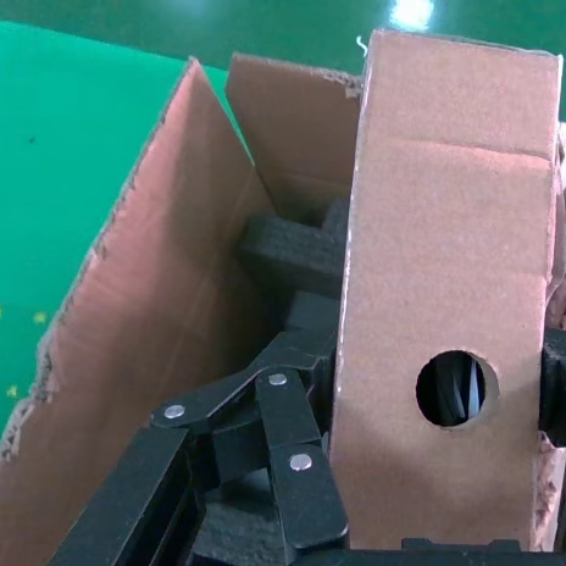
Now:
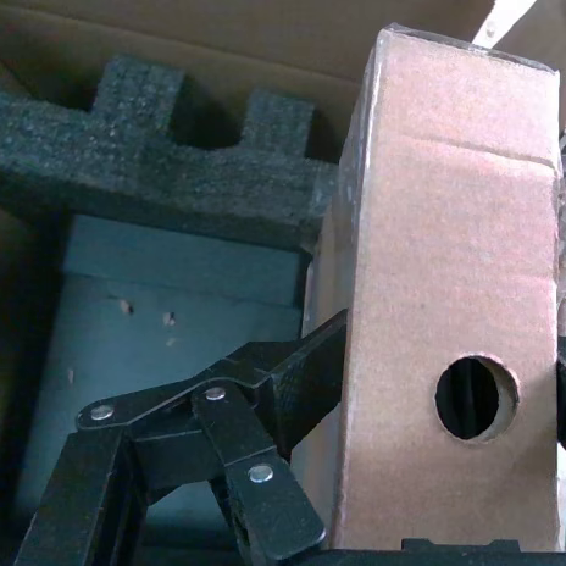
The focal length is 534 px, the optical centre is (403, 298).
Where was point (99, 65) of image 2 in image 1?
[328, 204]
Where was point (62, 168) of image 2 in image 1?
[303, 260]
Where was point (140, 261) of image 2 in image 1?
[333, 322]
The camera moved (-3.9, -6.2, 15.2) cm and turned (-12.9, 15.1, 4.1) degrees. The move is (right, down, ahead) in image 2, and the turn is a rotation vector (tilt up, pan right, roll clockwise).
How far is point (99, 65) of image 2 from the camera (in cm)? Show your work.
Same point in image 1: (328, 204)
Lens distortion: small
Without the rotation = (328, 204) rotated by (12.9, -15.1, -4.1) degrees = (151, 71)
Disparity in x = 151 - 99 = 52 px
Pixels from centre = 151 - 403 = -252 px
Depth = (focal length × move right - pixels from centre × move ahead) / disparity = (534 × (-3.9) - (-252) × 15.2) / 52 = (-2082.6 - (-3830.4)) / 52 = 1747.8 / 52 = 33.6 cm
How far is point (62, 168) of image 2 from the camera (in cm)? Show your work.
Same point in image 1: (303, 260)
Lens distortion: small
Without the rotation = (303, 260) rotated by (12.9, -15.1, -4.1) degrees = (130, 139)
Disparity in x = 130 - 62 = 68 px
Pixels from centre = 130 - 403 = -273 px
Depth = (focal length × move right - pixels from centre × move ahead) / disparity = (534 × (-3.9) - (-273) × 15.2) / 68 = (-2082.6 - (-4149.6)) / 68 = 2067 / 68 = 30.4 cm
